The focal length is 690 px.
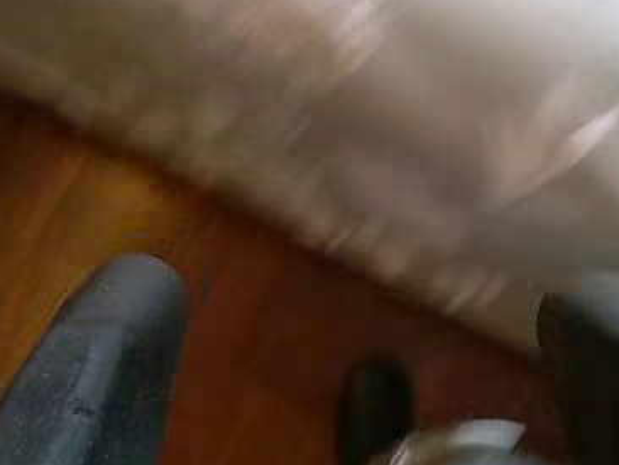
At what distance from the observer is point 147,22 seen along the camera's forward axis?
30.4cm

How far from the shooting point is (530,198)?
0.920 ft

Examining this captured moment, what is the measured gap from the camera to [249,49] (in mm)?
292

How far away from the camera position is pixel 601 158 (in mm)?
263

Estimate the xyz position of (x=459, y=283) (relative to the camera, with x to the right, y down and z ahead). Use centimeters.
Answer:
(8.3, 2.8, 37.9)

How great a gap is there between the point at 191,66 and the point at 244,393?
1.444 feet

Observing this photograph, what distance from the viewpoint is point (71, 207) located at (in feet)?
2.459

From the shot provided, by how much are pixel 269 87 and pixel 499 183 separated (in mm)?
106

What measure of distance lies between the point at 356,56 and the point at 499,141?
0.067m

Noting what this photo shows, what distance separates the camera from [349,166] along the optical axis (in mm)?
320

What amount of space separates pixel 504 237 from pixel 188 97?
0.528 ft

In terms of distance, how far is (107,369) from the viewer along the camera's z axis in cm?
6.8

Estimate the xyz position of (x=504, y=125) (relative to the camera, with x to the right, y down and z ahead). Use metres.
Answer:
(0.077, -0.042, 0.271)

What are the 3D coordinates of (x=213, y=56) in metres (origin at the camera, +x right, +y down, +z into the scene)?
(-0.042, -0.076, 0.299)

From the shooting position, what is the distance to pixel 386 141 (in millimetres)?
292

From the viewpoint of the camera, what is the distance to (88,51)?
330 mm
